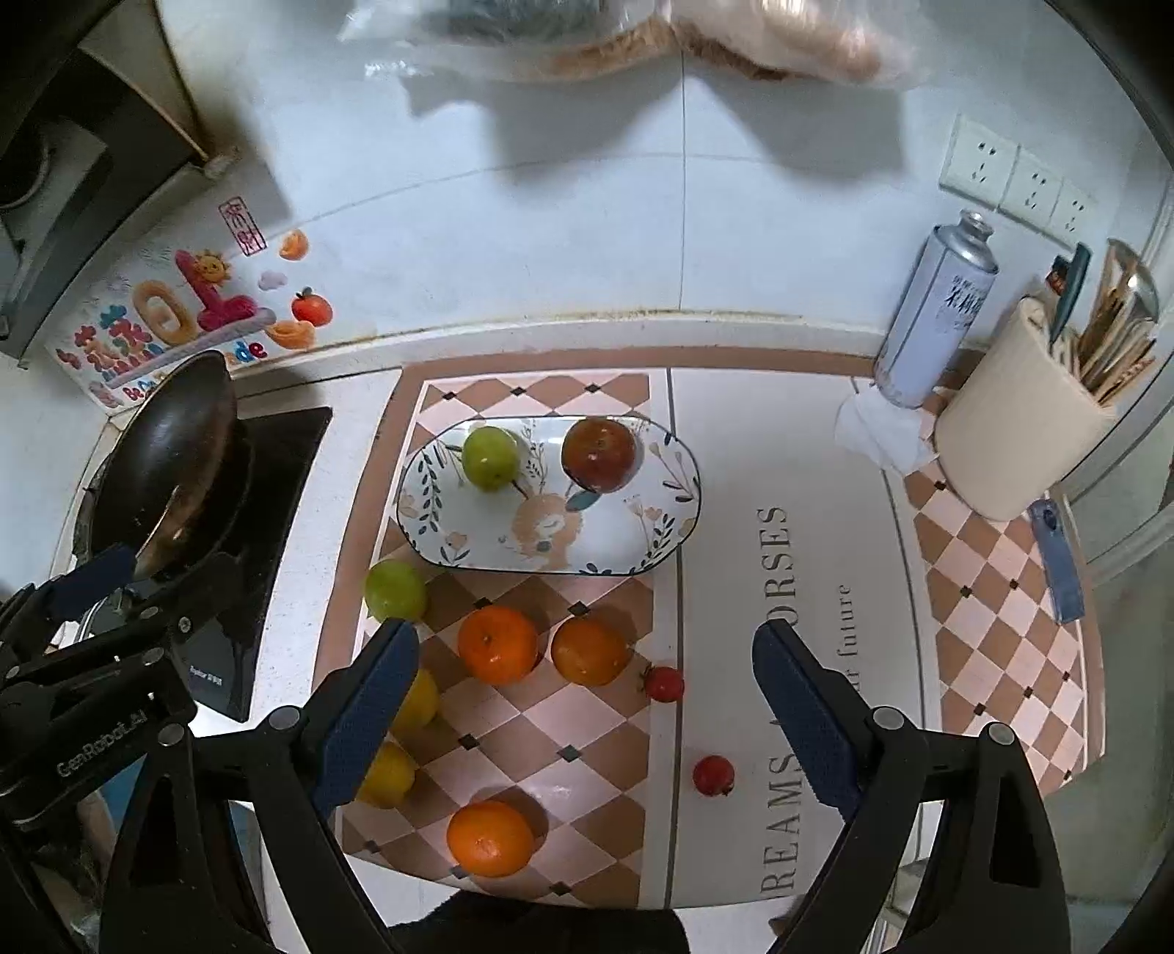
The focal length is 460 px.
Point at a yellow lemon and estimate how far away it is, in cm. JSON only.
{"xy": [417, 710], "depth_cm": 30.3}
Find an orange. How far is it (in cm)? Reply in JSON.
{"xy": [491, 839], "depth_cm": 24.7}
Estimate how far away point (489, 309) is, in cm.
48.0
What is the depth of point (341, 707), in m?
0.072
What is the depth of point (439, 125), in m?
0.278
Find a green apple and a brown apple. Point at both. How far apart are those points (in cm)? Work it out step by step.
Green apple: at (491, 459), depth ≈ 39.1 cm
Brown apple: at (596, 445), depth ≈ 37.0 cm
Offset across the image ≈ 9.2 cm
Depth offset = 39.1 - 37.0 = 2.1 cm
Total distance = √(offset across the image² + depth offset²) = √(9.2² + 2.1²) = 9.4 cm
